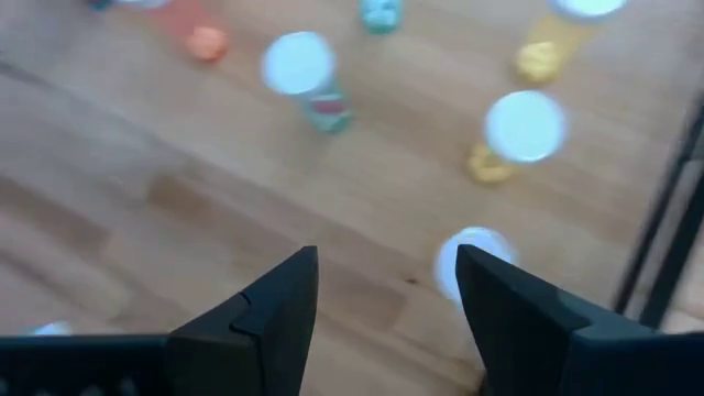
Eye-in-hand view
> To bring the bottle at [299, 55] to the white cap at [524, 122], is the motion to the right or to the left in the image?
right
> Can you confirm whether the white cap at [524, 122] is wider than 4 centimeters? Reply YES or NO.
NO
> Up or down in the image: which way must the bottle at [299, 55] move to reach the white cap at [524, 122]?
down
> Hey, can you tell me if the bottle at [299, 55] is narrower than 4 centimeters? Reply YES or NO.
YES
